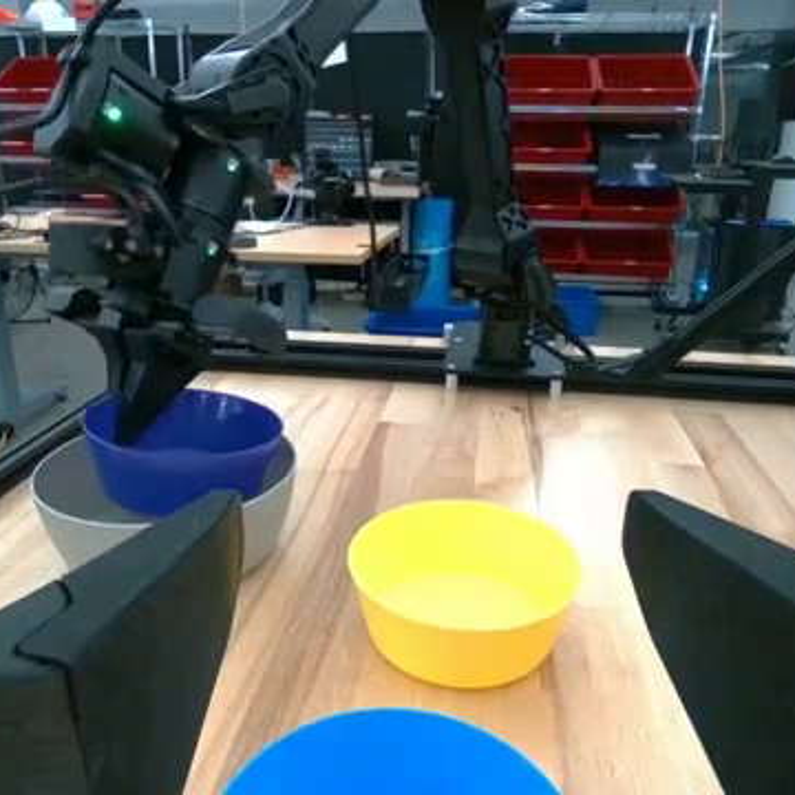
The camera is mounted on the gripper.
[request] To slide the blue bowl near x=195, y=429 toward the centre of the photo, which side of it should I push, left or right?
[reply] left
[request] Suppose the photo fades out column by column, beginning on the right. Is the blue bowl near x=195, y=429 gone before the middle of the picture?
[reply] no
